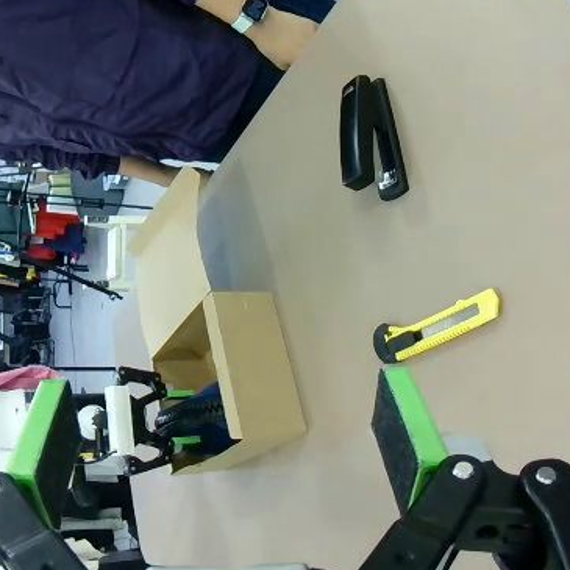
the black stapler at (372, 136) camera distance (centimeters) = 51
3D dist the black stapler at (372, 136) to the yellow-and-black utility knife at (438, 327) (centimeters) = 18
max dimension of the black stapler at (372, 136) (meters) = 0.11
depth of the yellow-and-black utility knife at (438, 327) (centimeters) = 44
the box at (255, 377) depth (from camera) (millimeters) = 624
